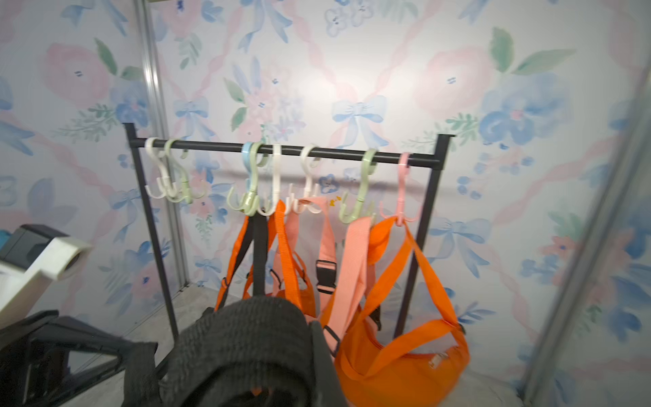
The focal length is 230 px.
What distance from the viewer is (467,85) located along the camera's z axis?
512 mm

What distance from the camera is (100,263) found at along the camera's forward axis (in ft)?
2.250

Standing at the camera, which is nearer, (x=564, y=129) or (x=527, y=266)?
(x=564, y=129)

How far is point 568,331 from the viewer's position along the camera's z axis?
0.529 meters

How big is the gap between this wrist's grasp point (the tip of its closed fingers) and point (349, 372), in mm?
378

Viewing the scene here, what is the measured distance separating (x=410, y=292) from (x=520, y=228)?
1.165 feet

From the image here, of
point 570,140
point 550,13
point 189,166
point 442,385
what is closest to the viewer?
point 442,385

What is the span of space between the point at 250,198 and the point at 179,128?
566 mm

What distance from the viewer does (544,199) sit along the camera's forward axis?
511mm

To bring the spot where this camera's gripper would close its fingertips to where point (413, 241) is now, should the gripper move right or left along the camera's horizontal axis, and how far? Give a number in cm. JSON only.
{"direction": "right", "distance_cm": 16.7}

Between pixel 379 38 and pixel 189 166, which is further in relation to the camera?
pixel 189 166

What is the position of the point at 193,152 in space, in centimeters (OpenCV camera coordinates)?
(-41.5, -16.9, 80.7)

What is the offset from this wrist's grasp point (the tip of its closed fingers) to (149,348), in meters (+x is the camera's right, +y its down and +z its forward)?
(-0.165, 0.086, 0.135)

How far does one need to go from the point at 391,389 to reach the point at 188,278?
0.889 m

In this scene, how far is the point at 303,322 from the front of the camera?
9.0cm

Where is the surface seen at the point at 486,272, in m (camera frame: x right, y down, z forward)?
(0.456, 0.166, 0.589)

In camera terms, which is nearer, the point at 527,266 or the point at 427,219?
the point at 427,219

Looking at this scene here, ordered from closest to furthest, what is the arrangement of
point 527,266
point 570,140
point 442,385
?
1. point 442,385
2. point 570,140
3. point 527,266

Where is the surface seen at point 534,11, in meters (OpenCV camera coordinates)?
(0.439, -0.350, 0.445)

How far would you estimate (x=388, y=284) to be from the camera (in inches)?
14.07

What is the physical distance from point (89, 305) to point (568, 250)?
4.151ft

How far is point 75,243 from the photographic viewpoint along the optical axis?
0.210 meters

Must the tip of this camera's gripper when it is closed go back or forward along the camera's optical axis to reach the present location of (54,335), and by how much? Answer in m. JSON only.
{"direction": "forward", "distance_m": 0.096}

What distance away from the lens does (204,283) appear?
961 mm

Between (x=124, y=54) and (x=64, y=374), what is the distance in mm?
801

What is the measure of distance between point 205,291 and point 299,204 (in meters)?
0.712

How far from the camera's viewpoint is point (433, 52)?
520mm
